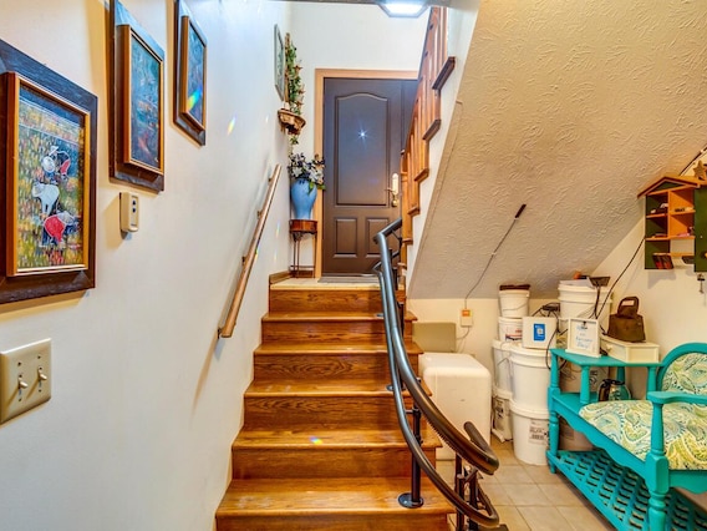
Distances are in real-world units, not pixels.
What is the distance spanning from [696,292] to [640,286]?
1.40 ft

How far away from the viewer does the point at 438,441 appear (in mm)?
2053

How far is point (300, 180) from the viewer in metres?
4.01

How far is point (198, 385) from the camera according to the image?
1.53 metres

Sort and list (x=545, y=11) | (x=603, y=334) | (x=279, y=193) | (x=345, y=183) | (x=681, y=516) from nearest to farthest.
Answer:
(x=545, y=11) < (x=681, y=516) < (x=603, y=334) < (x=279, y=193) < (x=345, y=183)

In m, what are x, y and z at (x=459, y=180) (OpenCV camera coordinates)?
(0.56, -0.45, 2.15)

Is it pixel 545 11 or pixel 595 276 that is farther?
pixel 595 276

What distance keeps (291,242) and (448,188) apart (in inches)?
91.4

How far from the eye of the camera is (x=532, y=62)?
1629 mm

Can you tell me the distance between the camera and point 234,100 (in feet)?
6.72

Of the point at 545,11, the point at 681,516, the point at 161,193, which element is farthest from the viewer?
the point at 681,516

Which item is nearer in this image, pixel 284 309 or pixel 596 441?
pixel 596 441

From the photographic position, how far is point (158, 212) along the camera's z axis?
3.92 feet

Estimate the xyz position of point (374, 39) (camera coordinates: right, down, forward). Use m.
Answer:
(0.21, -2.36, 4.27)

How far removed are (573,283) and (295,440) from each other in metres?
2.04

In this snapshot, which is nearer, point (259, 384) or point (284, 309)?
point (259, 384)

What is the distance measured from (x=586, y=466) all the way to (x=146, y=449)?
7.62ft

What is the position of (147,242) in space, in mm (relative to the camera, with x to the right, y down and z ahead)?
(-561, -63, 1120)

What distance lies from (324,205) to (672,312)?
10.2 feet

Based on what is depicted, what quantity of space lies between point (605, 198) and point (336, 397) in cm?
187

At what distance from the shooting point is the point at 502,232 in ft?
8.29

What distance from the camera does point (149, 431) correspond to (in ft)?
3.77

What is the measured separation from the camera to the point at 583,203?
7.67 ft
